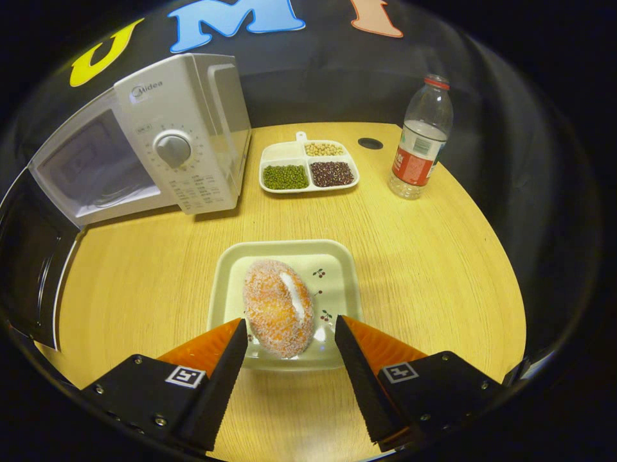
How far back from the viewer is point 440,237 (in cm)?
22.8

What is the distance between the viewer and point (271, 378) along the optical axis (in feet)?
0.452

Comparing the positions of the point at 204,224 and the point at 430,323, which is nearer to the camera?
the point at 430,323

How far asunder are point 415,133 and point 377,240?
0.477 ft

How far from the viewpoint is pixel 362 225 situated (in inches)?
9.44

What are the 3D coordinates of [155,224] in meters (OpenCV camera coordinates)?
(-0.227, -0.013, 0.245)

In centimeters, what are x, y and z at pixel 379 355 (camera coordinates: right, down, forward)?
(4.0, 7.4, 8.6)

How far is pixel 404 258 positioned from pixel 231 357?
0.200 m

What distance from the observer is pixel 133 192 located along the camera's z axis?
0.221 metres

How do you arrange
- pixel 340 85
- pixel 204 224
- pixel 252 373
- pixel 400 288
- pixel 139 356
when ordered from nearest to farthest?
pixel 139 356 → pixel 252 373 → pixel 400 288 → pixel 204 224 → pixel 340 85

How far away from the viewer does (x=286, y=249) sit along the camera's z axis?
0.214 meters

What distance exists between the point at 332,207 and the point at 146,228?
0.277m

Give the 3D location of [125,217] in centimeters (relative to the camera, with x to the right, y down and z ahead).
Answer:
(-32.1, -3.1, 25.5)

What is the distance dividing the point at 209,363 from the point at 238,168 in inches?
9.83

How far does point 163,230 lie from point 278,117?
367mm

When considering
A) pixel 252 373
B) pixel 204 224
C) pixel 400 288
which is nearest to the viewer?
pixel 252 373

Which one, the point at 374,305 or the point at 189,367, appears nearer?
the point at 189,367

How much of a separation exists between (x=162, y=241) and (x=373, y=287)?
0.887ft

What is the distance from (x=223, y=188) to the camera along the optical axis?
0.671ft

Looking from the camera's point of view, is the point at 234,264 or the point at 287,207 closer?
the point at 234,264

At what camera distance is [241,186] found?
28.6 cm

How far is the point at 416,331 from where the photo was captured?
6.33 inches

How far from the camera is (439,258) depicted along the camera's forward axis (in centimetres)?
21.0
